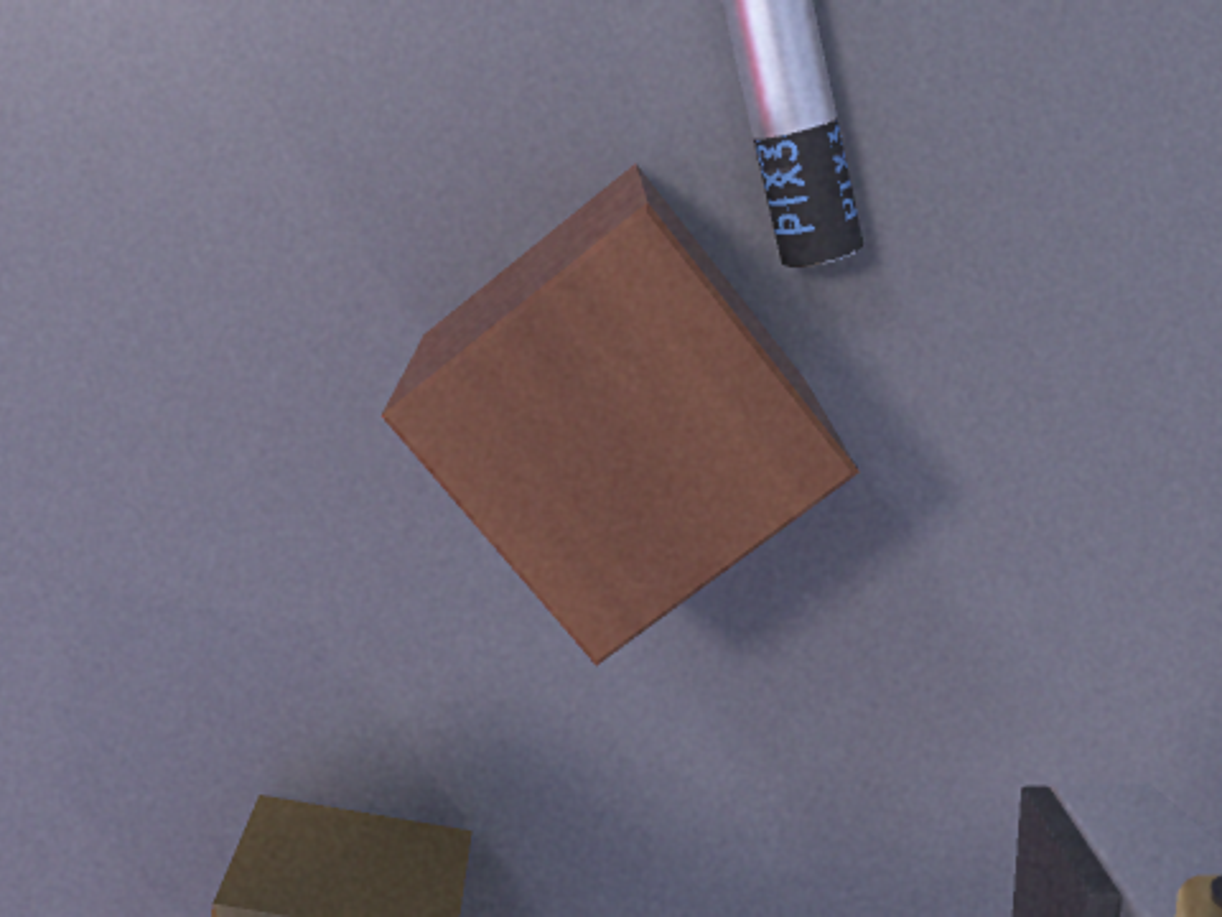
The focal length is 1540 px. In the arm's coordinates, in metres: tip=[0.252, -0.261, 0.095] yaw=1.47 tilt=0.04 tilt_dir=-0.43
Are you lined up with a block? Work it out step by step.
Block: at (617, 419)
Spot straight below the gripper: (509, 475)
Gap right in the picture ≈ 0.013 m
Gap up in the picture ≈ 0.019 m
Picture right, in the arm's axes = (cos(yaw), sin(yaw)) = (cos(1.47), sin(1.47)) = (0.101, 0.995)
Picture up, in the arm's axes = (-sin(yaw), cos(yaw)) = (-0.995, 0.101)
Move = gap right × picture right + gap up × picture up = 0.013 × (0.101, 0.995) + 0.019 × (-0.995, 0.101) = (-0.018, 0.015) m
New position = tip + move = (0.252, -0.261) + (-0.018, 0.015) = (0.234, -0.246) m
Length of the move = √((-0.018)² + 0.015²) = 0.023 m
Lined up (within 0.02 m)? 0.023 ≥ 0.02, so no
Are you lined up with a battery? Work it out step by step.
Battery: at (795, 128)
Spot straight below the gripper: (509, 475)
Gap right in the picture ≈ 0.034 m
Gap up in the picture ≈ 0.047 m
Picture right, in the arm's axes = (cos(yaw), sin(yaw)) = (cos(1.47), sin(1.47)) = (0.101, 0.995)
Picture up, in the arm's axes = (-sin(yaw), cos(yaw)) = (-0.995, 0.101)
Move = gap right × picture right + gap up × picture up = 0.034 × (0.101, 0.995) + 0.047 × (-0.995, 0.101) = (-0.043, 0.039) m
New position = tip + move = (0.252, -0.261) + (-0.043, 0.039) = (0.209, -0.222) m
Length of the move = √((-0.043)² + 0.039²) = 0.058 m
Lined up (within 0.02 m)? 0.058 ≥ 0.02, so no
